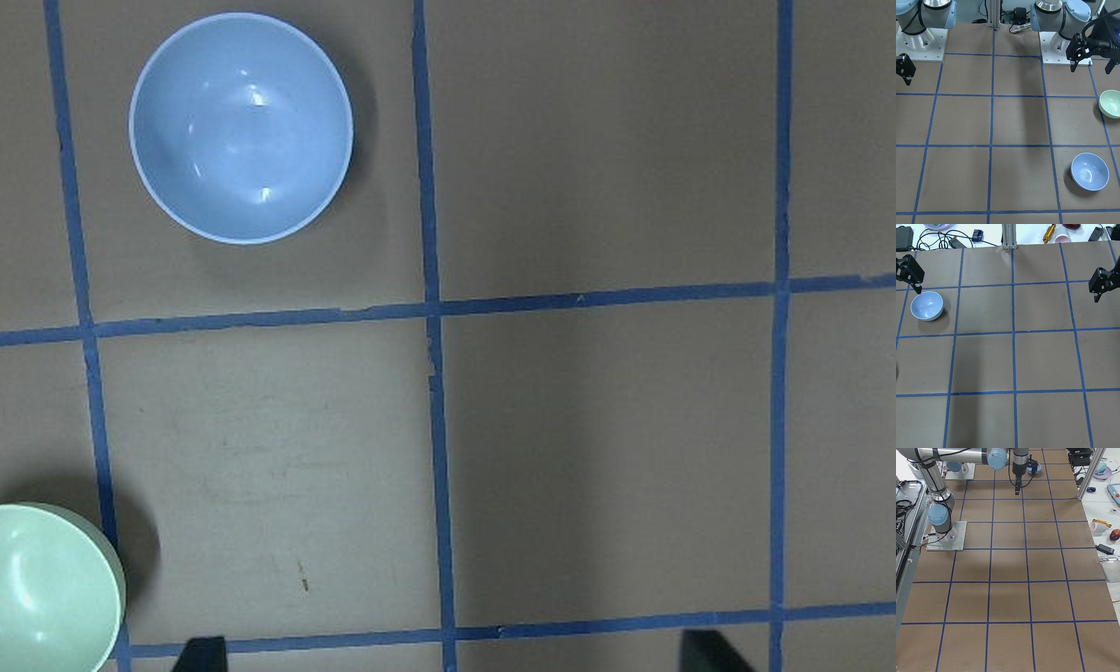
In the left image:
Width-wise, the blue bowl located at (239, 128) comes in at 13.3 centimeters.
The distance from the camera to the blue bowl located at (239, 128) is 48.6 centimeters.
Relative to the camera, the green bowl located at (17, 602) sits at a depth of 53.2 centimeters.
